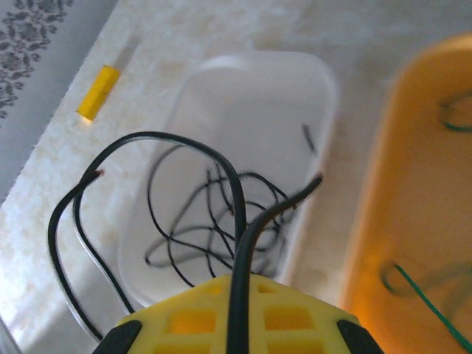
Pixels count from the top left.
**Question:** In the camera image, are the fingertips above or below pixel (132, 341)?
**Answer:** Above

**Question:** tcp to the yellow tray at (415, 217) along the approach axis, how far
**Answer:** 4.9 in

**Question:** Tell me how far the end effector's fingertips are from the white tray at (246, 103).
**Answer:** 10.5 in

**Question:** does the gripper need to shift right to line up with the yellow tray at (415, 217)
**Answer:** Yes

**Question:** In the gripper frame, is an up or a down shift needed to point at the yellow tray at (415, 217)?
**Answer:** Down

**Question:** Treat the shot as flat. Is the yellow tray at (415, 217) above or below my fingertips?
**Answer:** Above

